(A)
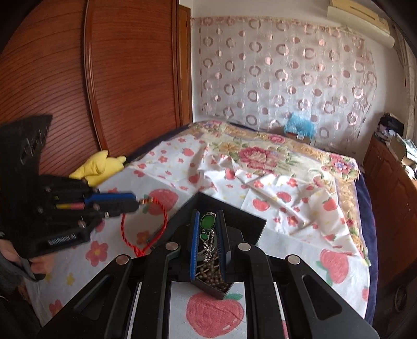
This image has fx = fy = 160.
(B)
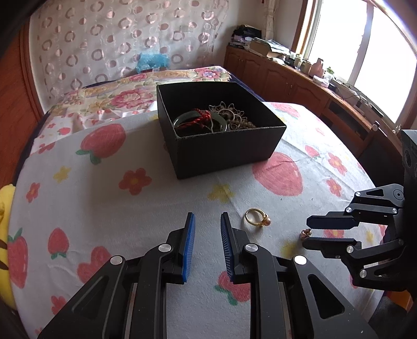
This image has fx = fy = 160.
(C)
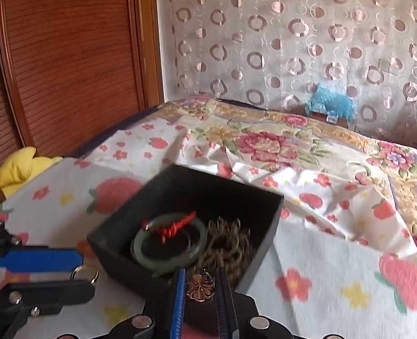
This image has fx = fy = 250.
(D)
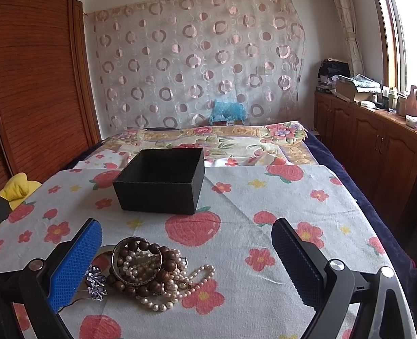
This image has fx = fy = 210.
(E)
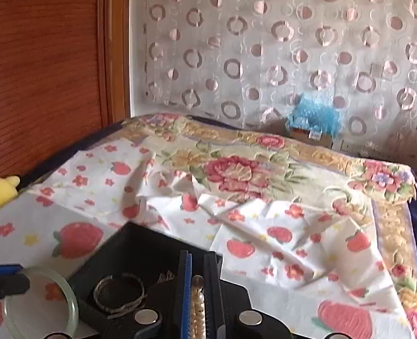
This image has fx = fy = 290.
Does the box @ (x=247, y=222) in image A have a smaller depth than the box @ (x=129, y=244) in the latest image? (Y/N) Y
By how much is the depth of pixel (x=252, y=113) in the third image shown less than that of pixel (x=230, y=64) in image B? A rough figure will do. 403 millimetres
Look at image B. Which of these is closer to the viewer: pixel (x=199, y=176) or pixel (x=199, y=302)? Pixel (x=199, y=302)
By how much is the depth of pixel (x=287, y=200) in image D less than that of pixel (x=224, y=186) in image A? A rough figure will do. 438 millimetres
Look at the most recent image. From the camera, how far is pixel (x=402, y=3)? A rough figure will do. ~1317 millimetres
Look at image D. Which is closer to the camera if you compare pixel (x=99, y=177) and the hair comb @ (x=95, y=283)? The hair comb @ (x=95, y=283)
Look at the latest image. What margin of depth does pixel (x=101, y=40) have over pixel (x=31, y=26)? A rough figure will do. ~375 millimetres
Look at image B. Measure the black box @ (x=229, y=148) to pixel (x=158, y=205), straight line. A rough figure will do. ~89 millimetres
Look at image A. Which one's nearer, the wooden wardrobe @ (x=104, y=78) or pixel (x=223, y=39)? The wooden wardrobe @ (x=104, y=78)
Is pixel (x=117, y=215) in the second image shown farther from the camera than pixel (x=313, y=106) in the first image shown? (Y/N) N
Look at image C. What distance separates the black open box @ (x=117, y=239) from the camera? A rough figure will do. ~212 millimetres
